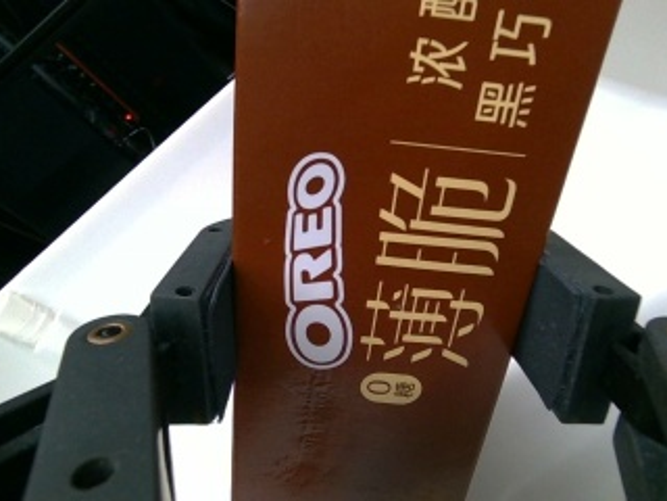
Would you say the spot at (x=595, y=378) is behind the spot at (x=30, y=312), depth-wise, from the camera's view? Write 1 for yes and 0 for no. 0
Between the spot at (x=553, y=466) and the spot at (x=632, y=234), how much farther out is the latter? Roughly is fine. 2 cm.
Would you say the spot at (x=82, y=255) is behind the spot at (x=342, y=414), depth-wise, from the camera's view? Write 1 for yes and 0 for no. 1
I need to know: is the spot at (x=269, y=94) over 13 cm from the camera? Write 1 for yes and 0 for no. 0
